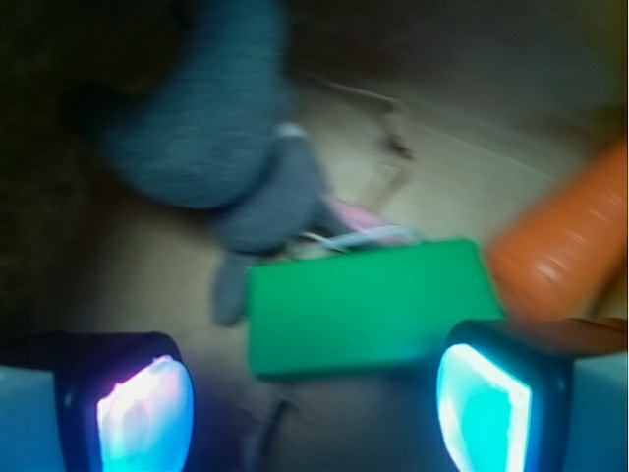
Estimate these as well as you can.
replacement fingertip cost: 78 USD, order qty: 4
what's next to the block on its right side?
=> A rounded orange object is next to the block.
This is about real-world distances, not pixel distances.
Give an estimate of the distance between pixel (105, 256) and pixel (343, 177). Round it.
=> Around 3 inches
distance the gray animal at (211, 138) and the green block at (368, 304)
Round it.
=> Around 2 inches
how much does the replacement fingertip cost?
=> 78 USD
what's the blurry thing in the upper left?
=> a grey-blue stuffed toy
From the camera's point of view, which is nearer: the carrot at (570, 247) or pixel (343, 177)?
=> The carrot at (570, 247)
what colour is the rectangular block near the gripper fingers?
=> green
